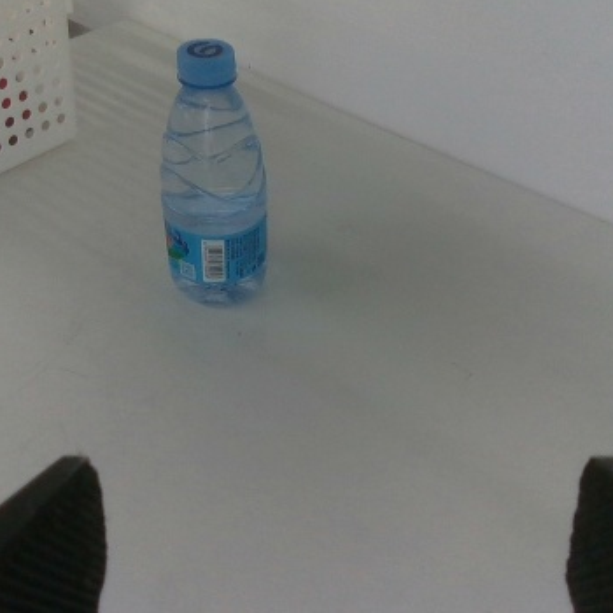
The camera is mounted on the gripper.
Question: Are you pointing at the bottle closely enough that the miss is under 1 inch?
Answer: No

Question: What advance is still needed to bring the fingertips level with the bottle?
Answer: ~13.8 inches

